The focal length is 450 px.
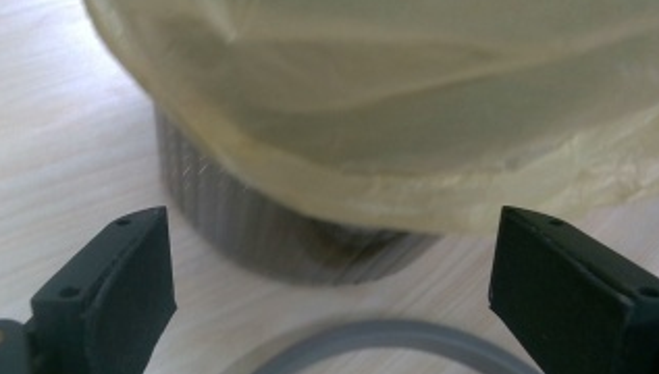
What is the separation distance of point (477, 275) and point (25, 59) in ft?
0.93

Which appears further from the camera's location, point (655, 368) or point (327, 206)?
point (327, 206)

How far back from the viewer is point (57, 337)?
6.1 cm

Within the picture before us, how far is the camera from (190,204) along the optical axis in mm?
203

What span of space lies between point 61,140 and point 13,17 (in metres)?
0.11

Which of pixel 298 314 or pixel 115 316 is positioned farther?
pixel 298 314

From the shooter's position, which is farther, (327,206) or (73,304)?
(327,206)

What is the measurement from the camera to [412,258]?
0.23 metres

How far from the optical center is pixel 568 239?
0.287ft

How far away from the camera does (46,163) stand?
21.3 centimetres

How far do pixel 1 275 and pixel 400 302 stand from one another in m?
0.18

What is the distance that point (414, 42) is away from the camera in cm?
10.6

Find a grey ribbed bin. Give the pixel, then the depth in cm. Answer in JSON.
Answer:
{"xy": [262, 229], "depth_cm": 18.4}

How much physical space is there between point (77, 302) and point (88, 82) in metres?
0.23

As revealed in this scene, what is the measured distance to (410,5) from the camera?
10.1cm

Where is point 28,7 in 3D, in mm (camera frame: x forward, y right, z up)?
(272, -191, 114)

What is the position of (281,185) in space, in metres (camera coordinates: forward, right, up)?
(0.134, -0.015, 0.000)

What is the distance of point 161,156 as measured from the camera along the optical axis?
211mm
